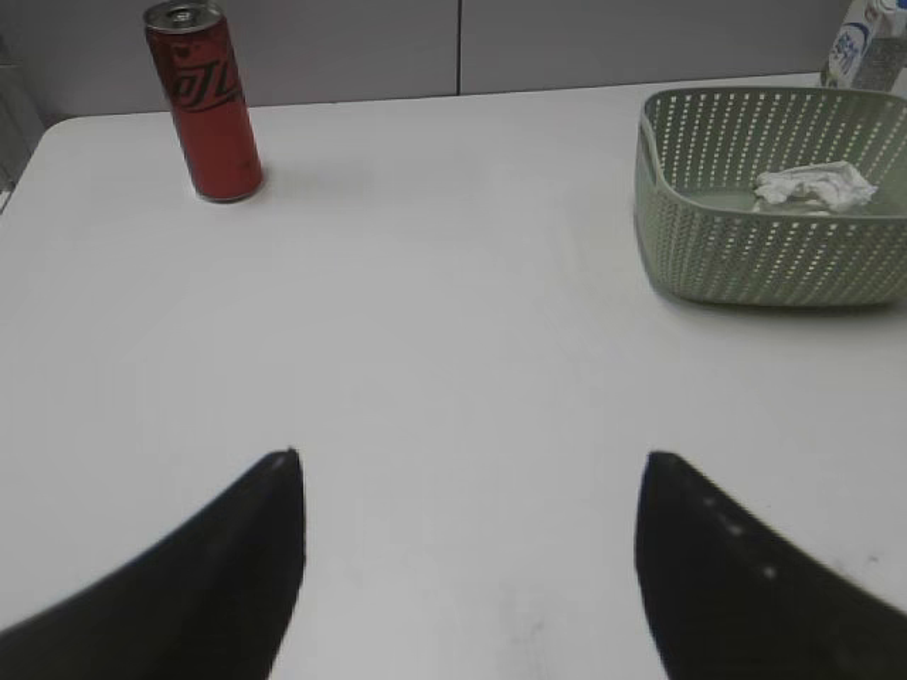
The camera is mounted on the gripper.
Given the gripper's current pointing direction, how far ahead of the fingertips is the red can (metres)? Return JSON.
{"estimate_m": 0.402}

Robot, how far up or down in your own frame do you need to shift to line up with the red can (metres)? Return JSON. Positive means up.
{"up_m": 0.039}

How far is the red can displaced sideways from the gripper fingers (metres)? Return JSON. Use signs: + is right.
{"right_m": -0.178}

